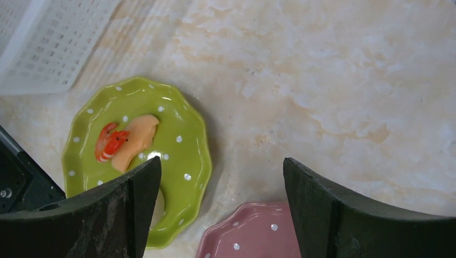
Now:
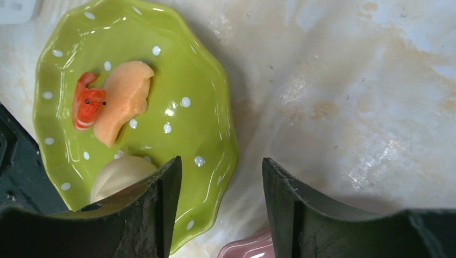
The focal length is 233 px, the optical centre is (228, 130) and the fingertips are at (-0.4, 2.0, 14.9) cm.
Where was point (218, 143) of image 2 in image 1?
[199, 163]
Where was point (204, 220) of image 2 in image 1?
[189, 218]
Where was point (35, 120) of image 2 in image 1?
[63, 157]
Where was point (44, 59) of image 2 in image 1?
[80, 115]
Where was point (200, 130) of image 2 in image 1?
[187, 156]
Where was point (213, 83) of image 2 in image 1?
[196, 126]
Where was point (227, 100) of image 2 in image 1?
[205, 136]
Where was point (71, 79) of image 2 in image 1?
[96, 128]
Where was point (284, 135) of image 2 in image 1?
[239, 156]
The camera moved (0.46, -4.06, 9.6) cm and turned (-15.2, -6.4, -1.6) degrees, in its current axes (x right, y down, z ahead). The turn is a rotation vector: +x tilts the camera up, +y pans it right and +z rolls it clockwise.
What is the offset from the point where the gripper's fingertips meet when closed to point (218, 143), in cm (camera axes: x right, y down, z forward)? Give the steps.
Same point in image 1: (199, 163)
Lens distortion: small
With the camera's turn undone = (199, 163) rotated by (15.2, 6.4, 1.6) degrees = (225, 100)
Disparity in y = 100 - 143 = -43 px
Pixels from centre = 100 - 130 = -30 px
Depth = (focal length * move down - pixels from centre * move ahead) / disparity = (233 * (-4.06) - (-30) * 9.6) / (-43) = (-945.98 - (-288)) / (-43) = -657.98 / (-43) = 15.3 cm
Right of the camera = (x - centre x) * depth / focal length = (218 - 228) * 15.3 / 233 = -0.7 cm
Down from the camera = (y - centre y) * depth / focal length = (143 - 130) * 15.3 / 233 = 0.9 cm
From the fingertips = (right, down, depth) - fingertips = (-0.7, 0.9, 15.3) - (-0.4, 2.0, 14.9) = (-0.3, -1.1, 0.4) cm
Would the fingertips close on that exact spot? maybe
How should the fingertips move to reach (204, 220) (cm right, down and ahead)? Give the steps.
Same point in image 1: (189, 218)
Lens distortion: small
With the camera's turn undone = (189, 218) rotated by (15.2, 6.4, 1.6) degrees = (216, 151)
Disparity in y = 151 - 220 = -69 px
Pixels from centre = 151 - 130 = 21 px
Depth = (focal length * move down - pixels from centre * move ahead) / disparity = (233 * (-4.06) - 21 * 9.6) / (-69) = (-945.98 - 201.6) / (-69) = -1147.58 / (-69) = 16.6 cm
Right of the camera = (x - centre x) * depth / focal length = (204 - 228) * 16.6 / 233 = -1.7 cm
Down from the camera = (y - centre y) * depth / focal length = (220 - 130) * 16.6 / 233 = 6.4 cm
From the fingertips = (right, down, depth) - fingertips = (-1.7, 6.4, 16.6) - (-0.4, 2.0, 14.9) = (-1.3, 4.4, 1.7) cm
Would the fingertips close on that exact spot? no
